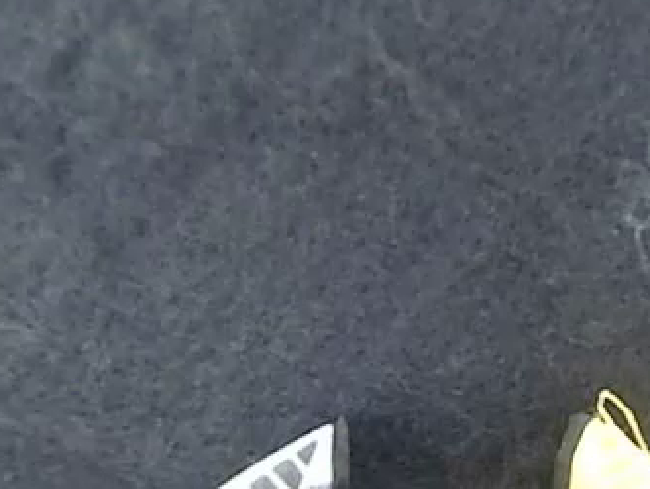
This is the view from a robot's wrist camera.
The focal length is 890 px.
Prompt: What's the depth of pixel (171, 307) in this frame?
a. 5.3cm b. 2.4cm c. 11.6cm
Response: c

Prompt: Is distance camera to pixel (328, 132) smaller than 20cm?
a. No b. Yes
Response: b

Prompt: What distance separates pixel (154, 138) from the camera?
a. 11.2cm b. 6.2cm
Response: a

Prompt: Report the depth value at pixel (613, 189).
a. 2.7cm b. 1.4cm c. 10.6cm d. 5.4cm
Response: c

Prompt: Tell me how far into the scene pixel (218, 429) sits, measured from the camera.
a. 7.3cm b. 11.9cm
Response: b

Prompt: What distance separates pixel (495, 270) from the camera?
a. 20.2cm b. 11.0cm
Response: b

